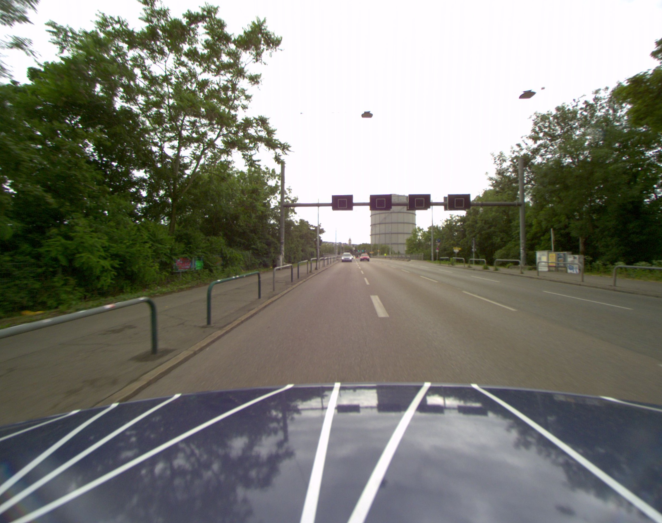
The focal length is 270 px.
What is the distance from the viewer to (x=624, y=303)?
27.7 feet

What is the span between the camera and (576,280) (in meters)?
13.8

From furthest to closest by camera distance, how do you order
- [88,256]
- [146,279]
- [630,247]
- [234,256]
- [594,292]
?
[630,247], [234,256], [594,292], [146,279], [88,256]

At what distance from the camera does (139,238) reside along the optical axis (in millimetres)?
9407

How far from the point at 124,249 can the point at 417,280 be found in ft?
42.4

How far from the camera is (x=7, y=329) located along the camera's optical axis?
5.81 metres

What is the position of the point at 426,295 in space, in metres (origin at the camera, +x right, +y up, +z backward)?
(3.48, -1.23, -9.62)

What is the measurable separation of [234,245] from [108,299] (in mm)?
10921

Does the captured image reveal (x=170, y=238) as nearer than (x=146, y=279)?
No

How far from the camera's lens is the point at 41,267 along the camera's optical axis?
784 centimetres

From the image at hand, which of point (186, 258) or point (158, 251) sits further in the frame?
point (186, 258)

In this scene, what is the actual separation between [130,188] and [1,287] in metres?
7.58

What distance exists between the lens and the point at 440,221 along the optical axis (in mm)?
49653

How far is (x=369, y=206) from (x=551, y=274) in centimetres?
1354

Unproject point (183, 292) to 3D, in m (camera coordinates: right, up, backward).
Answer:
(-5.61, -1.16, -10.39)

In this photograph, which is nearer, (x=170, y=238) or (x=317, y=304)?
(x=317, y=304)

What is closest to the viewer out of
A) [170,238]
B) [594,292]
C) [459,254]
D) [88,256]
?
[88,256]

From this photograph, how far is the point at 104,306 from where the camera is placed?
7.74 meters

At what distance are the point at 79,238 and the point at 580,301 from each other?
15.6 metres

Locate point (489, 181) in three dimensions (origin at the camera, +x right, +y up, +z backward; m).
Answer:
(15.68, 7.89, -25.38)

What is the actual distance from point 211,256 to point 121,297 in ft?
17.8

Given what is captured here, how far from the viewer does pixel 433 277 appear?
16363 millimetres

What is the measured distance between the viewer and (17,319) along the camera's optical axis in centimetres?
660
